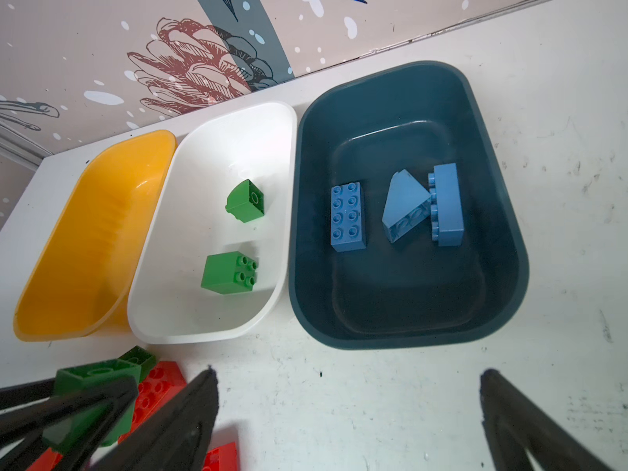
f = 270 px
Does the dark teal tub located at (504, 252) appear on the right-hand side relative to the gripper? Answer yes or no. Yes
how far forward must the claw go to be level with the dark teal tub located at (504, 252) 3.8in
